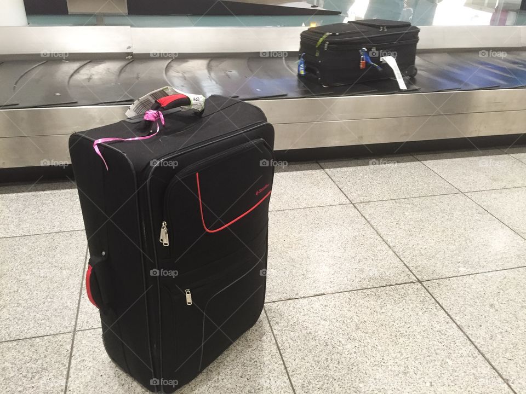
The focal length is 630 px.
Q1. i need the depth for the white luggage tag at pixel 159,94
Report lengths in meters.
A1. 1.99 m

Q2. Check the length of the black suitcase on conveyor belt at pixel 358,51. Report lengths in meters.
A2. 0.61 m

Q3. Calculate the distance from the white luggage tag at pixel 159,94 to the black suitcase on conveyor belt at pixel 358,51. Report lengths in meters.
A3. 1.57 m

